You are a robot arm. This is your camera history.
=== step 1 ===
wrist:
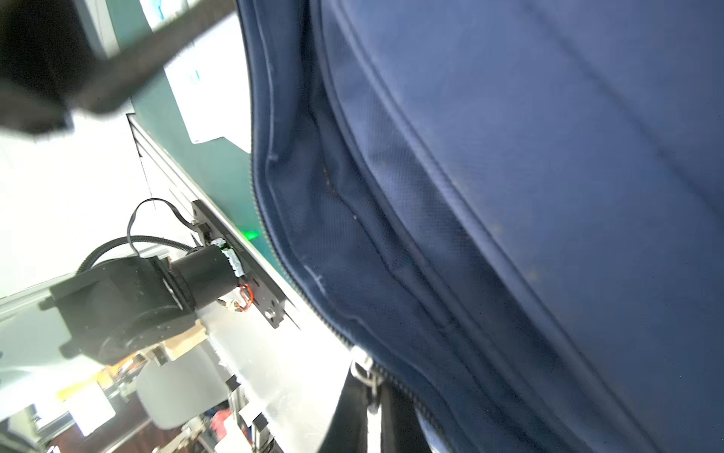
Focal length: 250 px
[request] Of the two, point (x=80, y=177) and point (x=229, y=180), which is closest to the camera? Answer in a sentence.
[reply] I'd say point (x=229, y=180).
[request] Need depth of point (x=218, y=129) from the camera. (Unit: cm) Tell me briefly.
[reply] Somewhere near 24.7 centimetres.
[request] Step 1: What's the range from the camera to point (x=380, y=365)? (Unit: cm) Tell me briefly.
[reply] 8.2 centimetres or so.
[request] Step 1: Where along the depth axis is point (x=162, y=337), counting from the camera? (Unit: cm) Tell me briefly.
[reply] Approximately 26.8 centimetres.
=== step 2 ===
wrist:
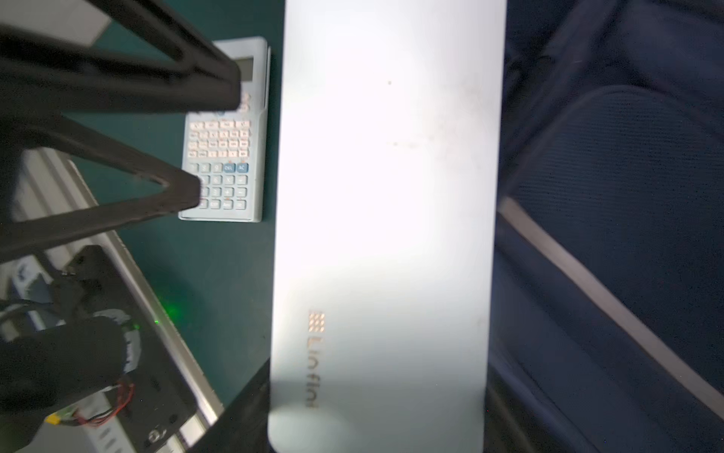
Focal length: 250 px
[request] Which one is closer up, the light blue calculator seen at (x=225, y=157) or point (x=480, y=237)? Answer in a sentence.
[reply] Point (x=480, y=237) is closer.
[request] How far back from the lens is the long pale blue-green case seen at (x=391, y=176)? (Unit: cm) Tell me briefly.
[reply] 7.0 centimetres or so.
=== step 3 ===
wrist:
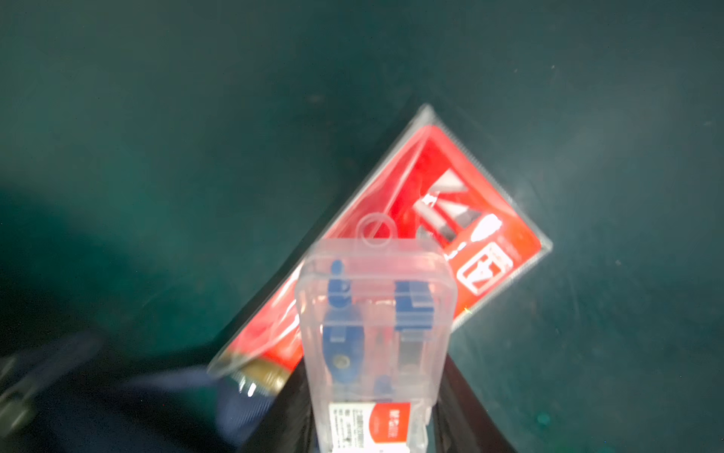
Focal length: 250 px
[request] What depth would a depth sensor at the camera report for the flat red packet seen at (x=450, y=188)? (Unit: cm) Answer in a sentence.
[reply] The flat red packet seen at (x=450, y=188) sits about 11.7 centimetres away.
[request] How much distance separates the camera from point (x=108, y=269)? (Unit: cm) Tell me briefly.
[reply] 14.3 centimetres or so.
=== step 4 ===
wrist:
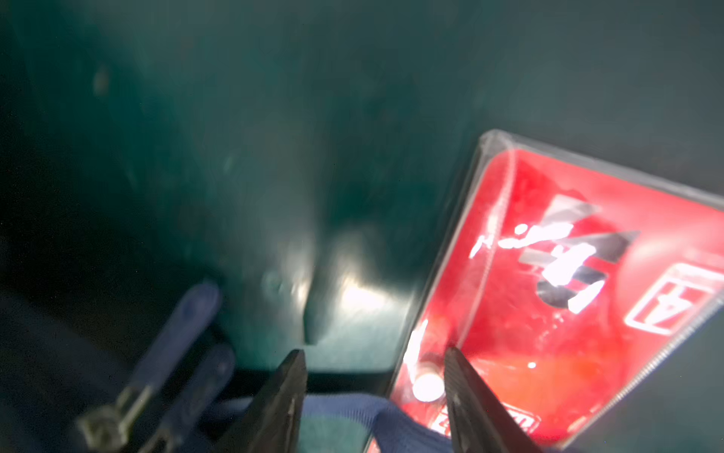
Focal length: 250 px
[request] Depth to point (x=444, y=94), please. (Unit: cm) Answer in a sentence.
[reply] It's roughly 6.4 centimetres from the lens.
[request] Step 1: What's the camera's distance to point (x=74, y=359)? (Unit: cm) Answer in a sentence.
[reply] I'd say 23.1 centimetres.
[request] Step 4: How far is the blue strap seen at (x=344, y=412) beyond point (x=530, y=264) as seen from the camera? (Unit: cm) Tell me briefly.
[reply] Around 3.2 centimetres deeper.
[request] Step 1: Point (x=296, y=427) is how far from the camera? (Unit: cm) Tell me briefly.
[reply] About 46.4 centimetres from the camera.
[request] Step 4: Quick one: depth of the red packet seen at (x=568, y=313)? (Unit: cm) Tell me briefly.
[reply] About 9.0 centimetres.
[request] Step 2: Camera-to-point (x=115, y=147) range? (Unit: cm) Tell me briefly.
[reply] Estimated at 10.0 centimetres.
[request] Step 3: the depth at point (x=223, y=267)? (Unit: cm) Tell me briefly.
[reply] Depth: 13.8 centimetres.
